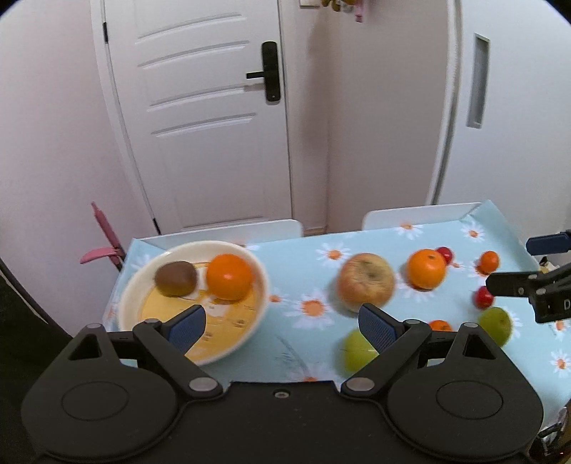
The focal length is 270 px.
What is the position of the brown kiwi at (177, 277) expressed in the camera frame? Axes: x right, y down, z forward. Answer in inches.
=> [-5.4, 1.5, 12.9]
